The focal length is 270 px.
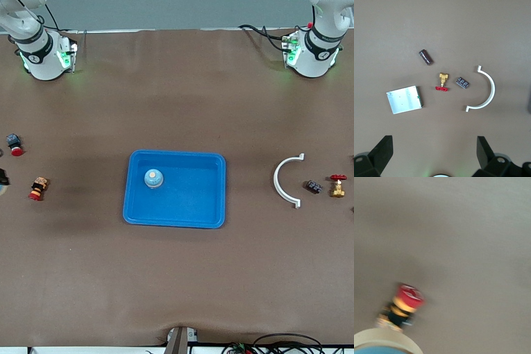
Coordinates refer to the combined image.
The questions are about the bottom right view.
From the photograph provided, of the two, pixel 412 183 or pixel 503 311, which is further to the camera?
pixel 503 311

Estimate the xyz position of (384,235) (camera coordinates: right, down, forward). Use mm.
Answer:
(-83, -43, 378)

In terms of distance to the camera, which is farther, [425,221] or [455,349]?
[455,349]

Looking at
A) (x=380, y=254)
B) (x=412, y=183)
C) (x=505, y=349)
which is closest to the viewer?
(x=412, y=183)

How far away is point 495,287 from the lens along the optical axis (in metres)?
0.396

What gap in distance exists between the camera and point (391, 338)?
14.5 cm

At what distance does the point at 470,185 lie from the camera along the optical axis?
1.189 feet

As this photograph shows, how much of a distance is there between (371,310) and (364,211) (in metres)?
0.150

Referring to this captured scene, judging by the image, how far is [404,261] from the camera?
38.7 centimetres

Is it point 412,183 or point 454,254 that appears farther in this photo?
point 454,254

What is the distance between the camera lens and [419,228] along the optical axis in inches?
14.78

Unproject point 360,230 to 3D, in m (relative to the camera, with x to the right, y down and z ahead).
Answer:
(-0.118, -0.051, 0.376)

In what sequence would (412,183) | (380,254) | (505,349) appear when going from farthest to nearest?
(505,349), (380,254), (412,183)

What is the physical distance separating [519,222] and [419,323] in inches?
7.89

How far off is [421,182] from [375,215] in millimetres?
77

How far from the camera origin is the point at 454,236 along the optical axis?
0.378 m

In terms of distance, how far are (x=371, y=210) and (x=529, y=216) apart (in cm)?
21.0

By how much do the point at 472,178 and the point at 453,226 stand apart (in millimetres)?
66

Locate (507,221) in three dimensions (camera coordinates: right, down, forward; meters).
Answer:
(0.083, -0.058, 0.374)

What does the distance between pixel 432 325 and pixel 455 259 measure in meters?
0.109

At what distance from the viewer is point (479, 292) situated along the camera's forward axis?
15.67 inches

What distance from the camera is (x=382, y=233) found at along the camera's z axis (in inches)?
14.84

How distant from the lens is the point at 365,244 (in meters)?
0.381
